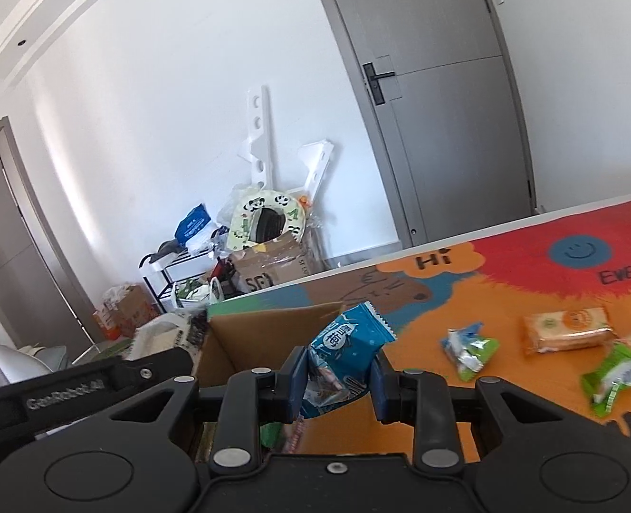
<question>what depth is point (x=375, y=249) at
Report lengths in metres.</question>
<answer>2.033 metres</answer>
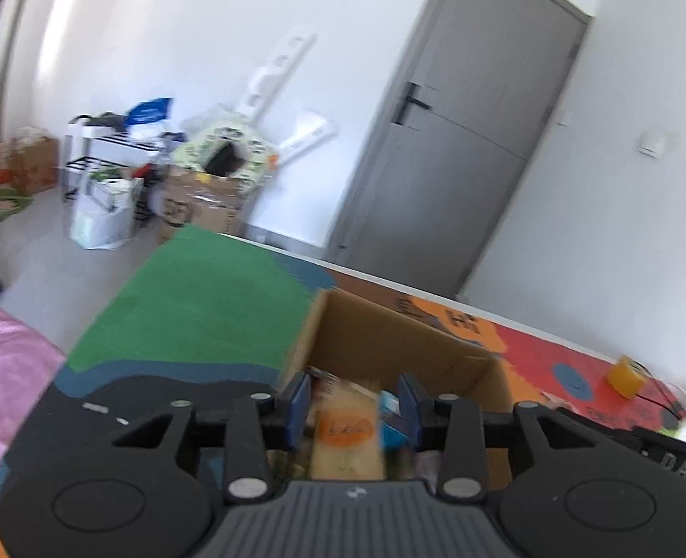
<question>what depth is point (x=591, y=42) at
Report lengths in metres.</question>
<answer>1.288 metres</answer>
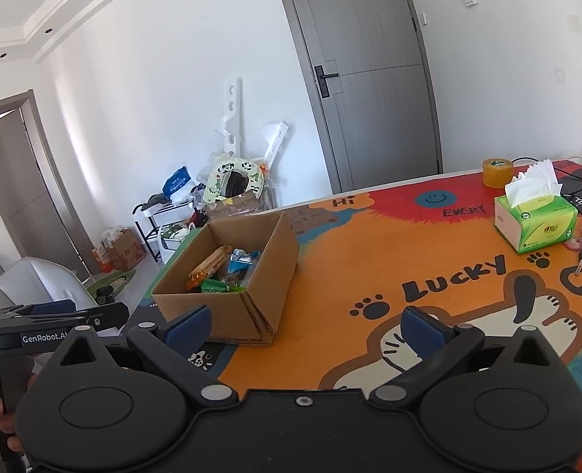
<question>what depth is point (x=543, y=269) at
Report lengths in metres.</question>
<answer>0.316 metres</answer>
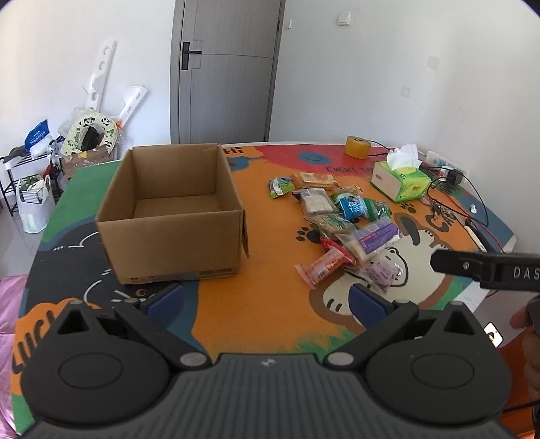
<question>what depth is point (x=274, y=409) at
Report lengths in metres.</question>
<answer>0.043 metres</answer>
